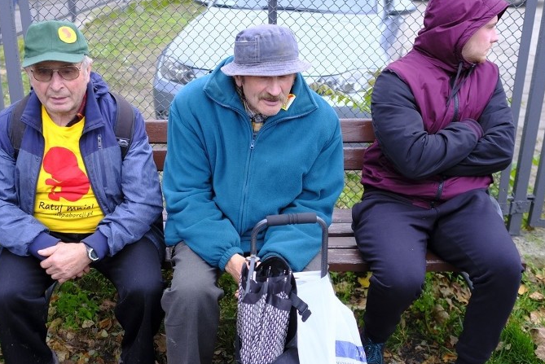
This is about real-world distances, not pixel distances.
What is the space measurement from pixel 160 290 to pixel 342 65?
209 centimetres

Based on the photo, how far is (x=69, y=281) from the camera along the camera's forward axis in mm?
3303

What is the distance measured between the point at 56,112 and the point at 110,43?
1.65 m

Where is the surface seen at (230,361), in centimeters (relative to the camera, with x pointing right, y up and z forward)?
(-20, -88, 310)

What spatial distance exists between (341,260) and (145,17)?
1.93m

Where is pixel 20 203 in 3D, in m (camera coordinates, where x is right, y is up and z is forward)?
(-1.09, -0.09, 2.72)

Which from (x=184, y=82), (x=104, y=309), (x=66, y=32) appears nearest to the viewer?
(x=66, y=32)

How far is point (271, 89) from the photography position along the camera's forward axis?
8.35 ft

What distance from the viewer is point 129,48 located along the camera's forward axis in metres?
4.37

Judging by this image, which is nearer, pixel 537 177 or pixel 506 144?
pixel 506 144

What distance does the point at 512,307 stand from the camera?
2.74 m

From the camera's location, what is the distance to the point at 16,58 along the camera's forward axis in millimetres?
3405

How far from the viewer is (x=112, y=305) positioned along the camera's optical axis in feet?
11.1

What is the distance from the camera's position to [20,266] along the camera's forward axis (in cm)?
261

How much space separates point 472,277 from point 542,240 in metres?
1.39

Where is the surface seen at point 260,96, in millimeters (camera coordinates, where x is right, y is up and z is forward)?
(-50, 347, 2595)

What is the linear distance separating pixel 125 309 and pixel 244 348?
0.67 m

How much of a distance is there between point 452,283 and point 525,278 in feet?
1.44

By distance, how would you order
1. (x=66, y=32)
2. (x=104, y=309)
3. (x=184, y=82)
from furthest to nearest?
(x=184, y=82), (x=104, y=309), (x=66, y=32)

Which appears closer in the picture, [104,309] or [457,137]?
[457,137]

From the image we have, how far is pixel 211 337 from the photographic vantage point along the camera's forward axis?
8.35ft

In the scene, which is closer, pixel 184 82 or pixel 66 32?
pixel 66 32

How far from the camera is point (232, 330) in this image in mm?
3247
